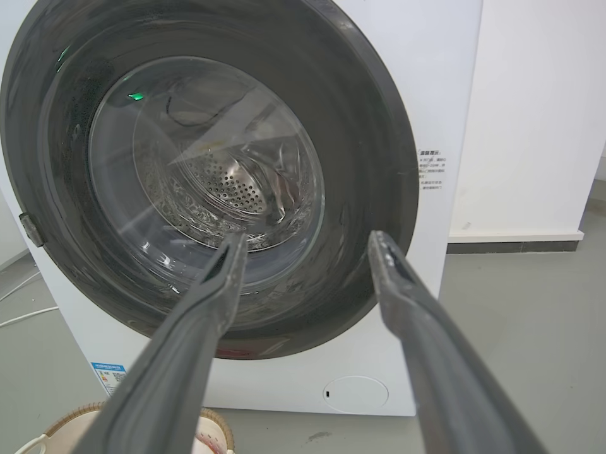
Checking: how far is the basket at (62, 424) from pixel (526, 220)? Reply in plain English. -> It's about 124.4 centimetres.
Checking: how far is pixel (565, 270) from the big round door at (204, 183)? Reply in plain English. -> It's about 109.0 centimetres.
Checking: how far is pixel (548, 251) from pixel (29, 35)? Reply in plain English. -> It's about 134.6 centimetres.
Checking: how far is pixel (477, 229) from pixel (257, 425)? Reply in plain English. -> It's about 85.9 centimetres.
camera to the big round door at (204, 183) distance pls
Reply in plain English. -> Roughly 44.7 centimetres from the viewpoint.
